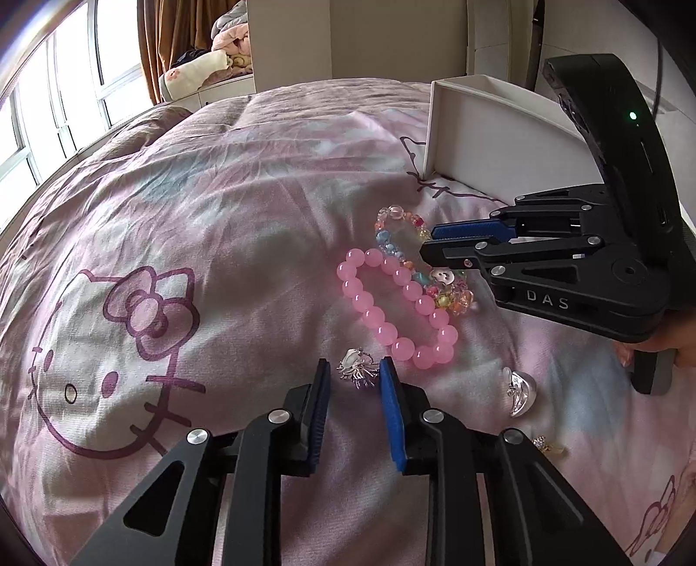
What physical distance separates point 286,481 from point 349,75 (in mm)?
1552

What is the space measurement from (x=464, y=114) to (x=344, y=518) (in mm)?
274

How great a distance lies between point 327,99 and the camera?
441 millimetres

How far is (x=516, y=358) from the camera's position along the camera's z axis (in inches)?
5.37

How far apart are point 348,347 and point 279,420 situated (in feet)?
0.210

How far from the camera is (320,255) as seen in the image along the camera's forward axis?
164mm

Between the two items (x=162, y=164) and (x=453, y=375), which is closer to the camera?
(x=453, y=375)

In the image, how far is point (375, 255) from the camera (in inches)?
6.69

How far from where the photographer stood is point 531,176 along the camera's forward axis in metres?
0.172

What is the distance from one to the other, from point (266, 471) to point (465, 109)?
0.838 feet

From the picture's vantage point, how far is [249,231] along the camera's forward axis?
16.4cm

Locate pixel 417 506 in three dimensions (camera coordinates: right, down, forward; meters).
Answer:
(0.028, 0.086, 0.084)

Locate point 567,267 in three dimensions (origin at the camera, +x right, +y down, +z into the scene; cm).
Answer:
(8.5, -1.3, 7.9)

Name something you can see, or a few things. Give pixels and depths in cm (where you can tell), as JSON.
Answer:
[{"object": "white open box", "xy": [500, 143], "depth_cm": 16.9}, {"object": "small gold ring", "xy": [547, 444]}, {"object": "small silver spider-shaped brooch", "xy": [357, 370], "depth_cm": 12.1}, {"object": "pink bead bracelet", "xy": [392, 304]}, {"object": "pink cartoon-cat bedspread", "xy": [196, 196], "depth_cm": 18.9}]

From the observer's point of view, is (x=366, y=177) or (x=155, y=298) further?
(x=366, y=177)

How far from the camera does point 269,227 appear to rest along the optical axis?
168 millimetres

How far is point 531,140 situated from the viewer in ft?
0.479

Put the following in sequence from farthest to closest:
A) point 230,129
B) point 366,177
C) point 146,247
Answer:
1. point 230,129
2. point 366,177
3. point 146,247
